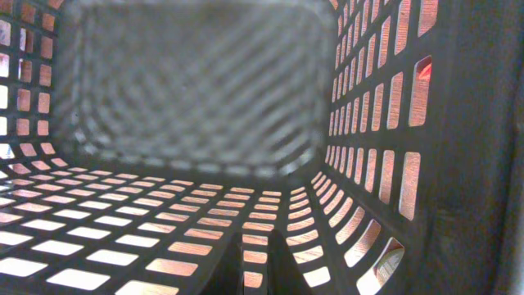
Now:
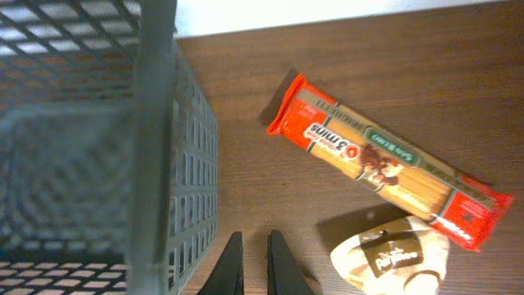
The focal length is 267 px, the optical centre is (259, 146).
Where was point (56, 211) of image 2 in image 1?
[140, 122]
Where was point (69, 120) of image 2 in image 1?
[164, 15]
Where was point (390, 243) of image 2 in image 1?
out of view
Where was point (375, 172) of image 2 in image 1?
out of view
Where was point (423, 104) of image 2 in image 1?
out of view
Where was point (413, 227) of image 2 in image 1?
out of view
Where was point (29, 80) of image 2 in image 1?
out of view
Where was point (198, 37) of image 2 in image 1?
out of view
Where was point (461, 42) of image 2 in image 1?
out of view
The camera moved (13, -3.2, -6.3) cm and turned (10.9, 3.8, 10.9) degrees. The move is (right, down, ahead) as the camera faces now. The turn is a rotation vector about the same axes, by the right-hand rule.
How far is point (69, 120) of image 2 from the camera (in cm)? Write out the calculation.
Match in image 1: (164, 15)
Lens distortion: small
Without the rotation = (164, 15) rotated by (-10.9, -3.8, -10.9) degrees = (133, 91)
Shift in x = 133 - 69 = 64 px
Pixels from centre = 133 - 259 = -126 px
Depth = (focal length * move right - pixels from centre * move ahead) / shift = (267 * 13 - (-126) * (-6.3)) / 64 = (3471 - 793.8) / 64 = 2677.2 / 64 = 41.8 cm
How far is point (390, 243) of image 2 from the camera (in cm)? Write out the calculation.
Match in image 1: out of view, so can't triangulate
Depth ≈ 33.4 cm
